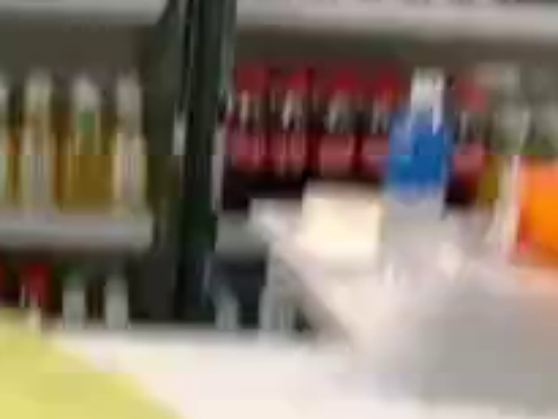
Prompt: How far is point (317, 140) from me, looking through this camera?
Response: 52.3in

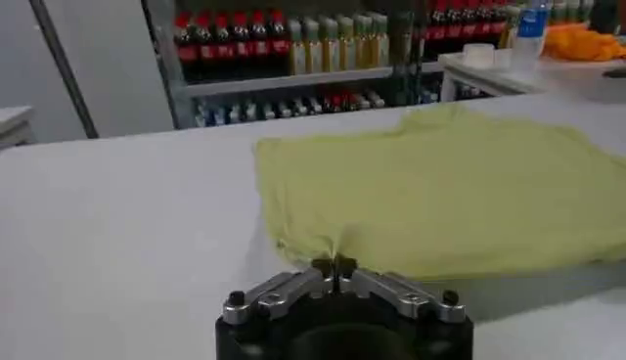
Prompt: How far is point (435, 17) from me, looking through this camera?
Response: 52.9in

